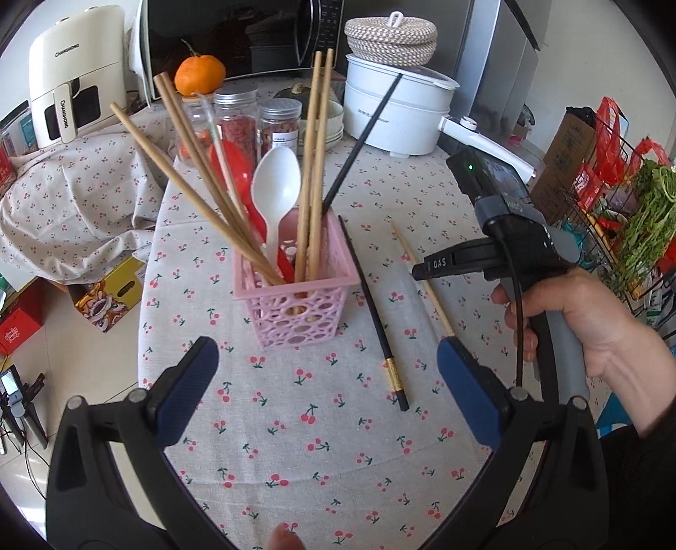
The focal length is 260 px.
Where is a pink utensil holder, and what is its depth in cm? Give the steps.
Pixel: (299, 314)
Opposite edges: (248, 310), (354, 264)
Span in the image = √((354 − 248)² + (310 − 264)²) = 116 px
Actual span ≈ 7.4 cm
Distance from the camera = focal length × actual span / span in the image = 260 × 7.4 / 116 = 16.6 cm
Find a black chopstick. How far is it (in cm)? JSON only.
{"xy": [395, 379], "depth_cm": 21.2}
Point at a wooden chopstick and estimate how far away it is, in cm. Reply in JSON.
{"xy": [440, 308], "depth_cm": 26.5}
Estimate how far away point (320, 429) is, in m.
0.18
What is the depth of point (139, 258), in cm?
48.5
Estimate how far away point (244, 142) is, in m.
0.31
